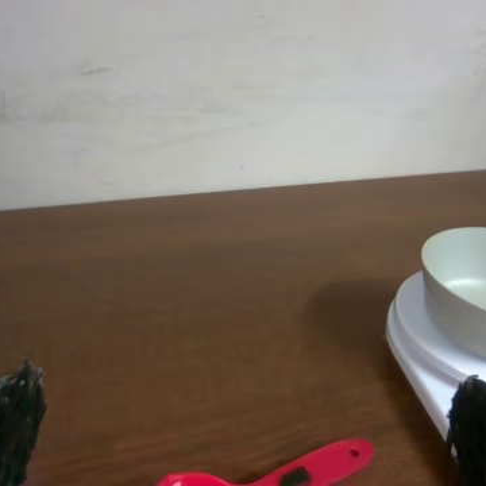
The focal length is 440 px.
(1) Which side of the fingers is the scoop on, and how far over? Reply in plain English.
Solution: Looks like 0.053 m to the right.
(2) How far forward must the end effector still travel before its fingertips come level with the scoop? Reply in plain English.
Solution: Estimated 0.108 m.
